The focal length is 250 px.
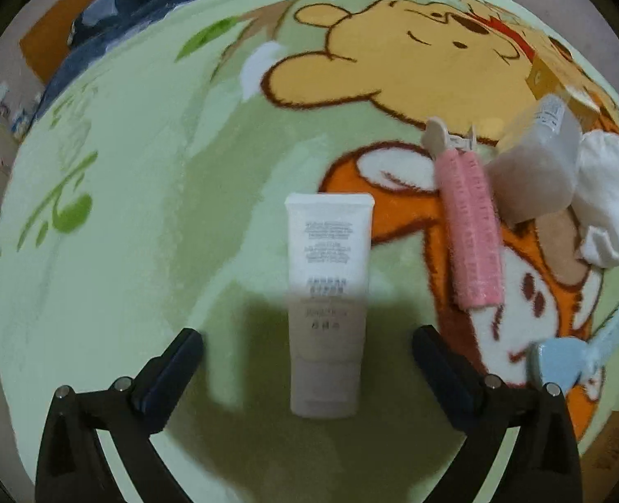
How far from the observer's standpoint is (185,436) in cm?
9.5

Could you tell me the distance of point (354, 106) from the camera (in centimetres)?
14.2

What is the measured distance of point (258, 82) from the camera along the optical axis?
15.8cm

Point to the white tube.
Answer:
(326, 305)

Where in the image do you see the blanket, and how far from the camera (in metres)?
(151, 227), 0.132 metres

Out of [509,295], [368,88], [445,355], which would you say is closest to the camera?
[445,355]

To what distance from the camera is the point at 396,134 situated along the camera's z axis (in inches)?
5.25

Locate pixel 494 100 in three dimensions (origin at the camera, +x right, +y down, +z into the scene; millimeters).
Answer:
(148, -121, 135)

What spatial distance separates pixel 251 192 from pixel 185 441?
0.465ft

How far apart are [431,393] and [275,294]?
0.088m

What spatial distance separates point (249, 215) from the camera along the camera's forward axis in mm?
127

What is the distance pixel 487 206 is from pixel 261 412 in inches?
5.63

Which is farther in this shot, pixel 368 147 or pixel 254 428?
pixel 368 147

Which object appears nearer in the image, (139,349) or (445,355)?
(445,355)

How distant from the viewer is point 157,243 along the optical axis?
0.420 ft

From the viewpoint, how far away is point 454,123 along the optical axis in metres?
0.132

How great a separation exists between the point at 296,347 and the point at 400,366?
48mm

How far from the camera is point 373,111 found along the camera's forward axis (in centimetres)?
13.9

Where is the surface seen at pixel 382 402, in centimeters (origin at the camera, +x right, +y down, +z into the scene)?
(3.3, 6.8, 9.6)
